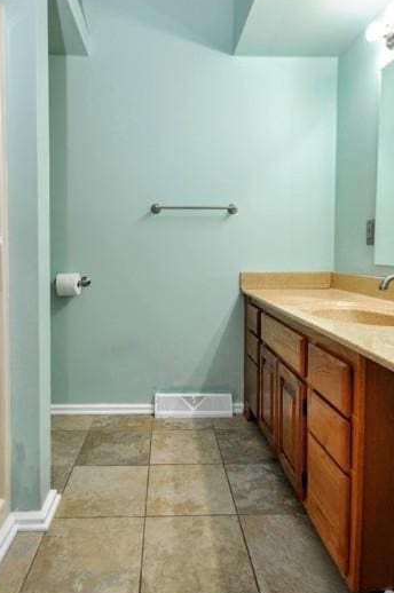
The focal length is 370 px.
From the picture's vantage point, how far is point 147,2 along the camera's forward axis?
6.18 feet

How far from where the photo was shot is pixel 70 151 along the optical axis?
195 cm

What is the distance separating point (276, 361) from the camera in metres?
1.61

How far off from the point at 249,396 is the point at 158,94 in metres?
1.77

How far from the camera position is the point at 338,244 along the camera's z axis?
84.2 inches

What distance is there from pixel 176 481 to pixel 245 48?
2149 mm

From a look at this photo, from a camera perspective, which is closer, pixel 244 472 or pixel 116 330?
pixel 244 472

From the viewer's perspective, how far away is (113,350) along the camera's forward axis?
2131mm

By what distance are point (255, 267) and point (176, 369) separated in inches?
29.5

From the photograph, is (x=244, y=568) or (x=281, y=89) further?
(x=281, y=89)

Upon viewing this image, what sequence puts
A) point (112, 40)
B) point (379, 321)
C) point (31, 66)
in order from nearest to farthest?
point (31, 66)
point (379, 321)
point (112, 40)

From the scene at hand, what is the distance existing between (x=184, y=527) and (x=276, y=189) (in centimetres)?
168

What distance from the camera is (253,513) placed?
4.64 ft

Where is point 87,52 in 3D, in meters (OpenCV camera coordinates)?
(-0.60, -1.35, 1.86)

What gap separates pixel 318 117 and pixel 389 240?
0.88 metres

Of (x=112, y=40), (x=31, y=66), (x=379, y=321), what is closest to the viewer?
(x=31, y=66)

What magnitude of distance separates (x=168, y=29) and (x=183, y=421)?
2.20 m

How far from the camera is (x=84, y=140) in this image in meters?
1.95

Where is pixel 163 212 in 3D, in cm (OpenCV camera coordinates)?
(-20, -49, 205)

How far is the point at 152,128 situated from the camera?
1978mm

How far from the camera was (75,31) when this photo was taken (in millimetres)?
1648

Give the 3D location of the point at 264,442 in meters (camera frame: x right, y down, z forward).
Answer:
(0.32, 0.71, 1.92)

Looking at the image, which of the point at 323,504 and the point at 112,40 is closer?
the point at 323,504
